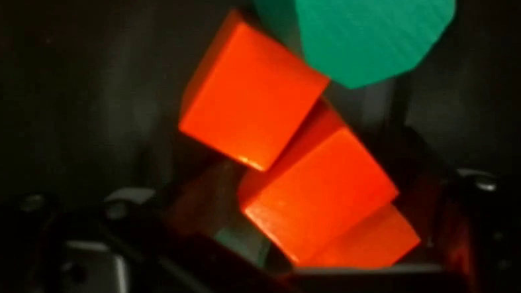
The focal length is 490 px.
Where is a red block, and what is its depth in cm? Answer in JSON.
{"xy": [306, 199], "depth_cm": 14.2}
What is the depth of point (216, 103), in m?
0.131
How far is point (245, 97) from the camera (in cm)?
13.1
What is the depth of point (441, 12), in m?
0.102
